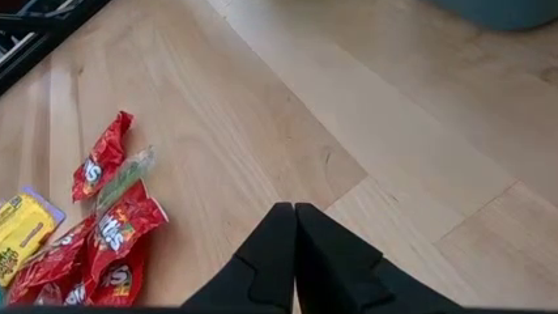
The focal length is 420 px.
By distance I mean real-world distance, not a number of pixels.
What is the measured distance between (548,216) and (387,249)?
67mm

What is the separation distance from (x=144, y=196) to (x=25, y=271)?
0.106 meters

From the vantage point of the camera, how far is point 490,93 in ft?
0.733

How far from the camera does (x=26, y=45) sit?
68.6 cm

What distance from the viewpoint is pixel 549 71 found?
8.43 inches

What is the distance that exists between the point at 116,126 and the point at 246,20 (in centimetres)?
15.6

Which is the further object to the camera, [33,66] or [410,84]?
[33,66]

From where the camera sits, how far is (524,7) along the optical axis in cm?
21.6

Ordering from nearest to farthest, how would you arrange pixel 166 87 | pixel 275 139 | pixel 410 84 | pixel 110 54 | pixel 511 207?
pixel 511 207
pixel 410 84
pixel 275 139
pixel 166 87
pixel 110 54

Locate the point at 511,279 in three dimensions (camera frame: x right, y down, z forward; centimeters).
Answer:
(9.1, 4.8, 17.2)

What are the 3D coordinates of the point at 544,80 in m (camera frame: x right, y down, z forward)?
(0.130, -0.038, 0.213)

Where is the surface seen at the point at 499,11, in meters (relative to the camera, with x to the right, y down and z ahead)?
(0.115, -0.076, 0.223)

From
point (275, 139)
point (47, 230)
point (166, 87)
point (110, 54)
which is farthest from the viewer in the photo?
point (110, 54)

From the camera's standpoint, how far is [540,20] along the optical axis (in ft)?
0.729

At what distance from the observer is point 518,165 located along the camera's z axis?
0.196 meters

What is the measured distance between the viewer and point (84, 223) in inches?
12.48

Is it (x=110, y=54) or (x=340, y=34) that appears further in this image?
(x=110, y=54)

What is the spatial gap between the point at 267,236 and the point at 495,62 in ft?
0.664

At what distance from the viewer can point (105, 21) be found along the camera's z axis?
1.987 feet

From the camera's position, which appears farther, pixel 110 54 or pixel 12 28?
pixel 12 28

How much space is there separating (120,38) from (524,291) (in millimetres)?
515

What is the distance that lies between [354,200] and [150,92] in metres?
0.260

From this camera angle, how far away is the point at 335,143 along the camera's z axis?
0.256 m
